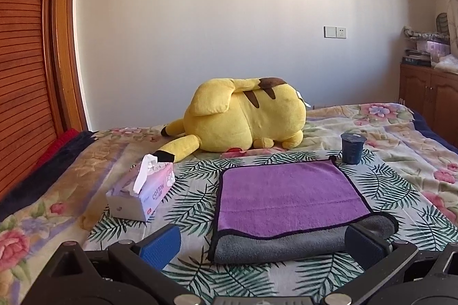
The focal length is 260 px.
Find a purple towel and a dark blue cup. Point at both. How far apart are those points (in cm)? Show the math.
Purple towel: at (286, 197), depth ≈ 49.0 cm
Dark blue cup: at (353, 149), depth ≈ 60.1 cm
Offset across the image ≈ 20.3 cm
Depth offset = 60.1 - 49.0 = 11.1 cm
Straight-line distance = √(offset across the image² + depth offset²) = √(20.3² + 11.1²) = 23.1 cm
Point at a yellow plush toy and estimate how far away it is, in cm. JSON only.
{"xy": [245, 123], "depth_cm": 74.2}
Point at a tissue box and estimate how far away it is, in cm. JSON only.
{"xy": [142, 192], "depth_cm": 41.8}
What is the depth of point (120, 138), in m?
0.845
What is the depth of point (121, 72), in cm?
151.2
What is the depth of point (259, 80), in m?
0.755
